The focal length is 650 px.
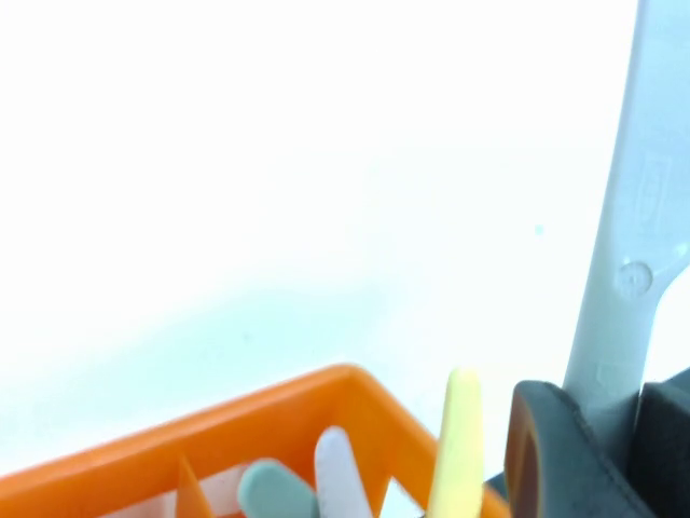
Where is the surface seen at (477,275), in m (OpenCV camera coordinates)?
(0.061, 0.003, 0.293)

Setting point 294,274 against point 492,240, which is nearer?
point 294,274

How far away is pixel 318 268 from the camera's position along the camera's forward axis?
9.27 inches

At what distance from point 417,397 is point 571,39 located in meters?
0.170

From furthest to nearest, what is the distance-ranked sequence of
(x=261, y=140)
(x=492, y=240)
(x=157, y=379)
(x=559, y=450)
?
1. (x=492, y=240)
2. (x=157, y=379)
3. (x=261, y=140)
4. (x=559, y=450)

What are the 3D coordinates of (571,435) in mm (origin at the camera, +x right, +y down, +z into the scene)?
(32, 23, 91)

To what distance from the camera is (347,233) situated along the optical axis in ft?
0.773

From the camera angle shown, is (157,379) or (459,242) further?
(459,242)

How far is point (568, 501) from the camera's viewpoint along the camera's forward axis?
2.98 inches

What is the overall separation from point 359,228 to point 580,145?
11.5 cm

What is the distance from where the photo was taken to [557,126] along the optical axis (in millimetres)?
271

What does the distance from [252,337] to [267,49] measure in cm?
10.0

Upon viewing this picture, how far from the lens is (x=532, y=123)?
0.262 metres

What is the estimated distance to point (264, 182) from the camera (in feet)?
0.673

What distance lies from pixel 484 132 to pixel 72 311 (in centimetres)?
15.9

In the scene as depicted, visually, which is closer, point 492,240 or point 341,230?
point 341,230

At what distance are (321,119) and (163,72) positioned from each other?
0.053 m

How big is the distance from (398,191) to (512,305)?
0.112 m

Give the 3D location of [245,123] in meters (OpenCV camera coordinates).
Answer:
(-0.028, -0.043, 0.192)

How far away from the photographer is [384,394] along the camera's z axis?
25.6 cm

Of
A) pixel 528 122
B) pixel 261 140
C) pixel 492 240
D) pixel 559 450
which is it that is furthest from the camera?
pixel 492 240

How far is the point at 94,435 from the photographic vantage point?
0.217m

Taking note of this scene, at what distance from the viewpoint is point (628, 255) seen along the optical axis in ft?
0.348
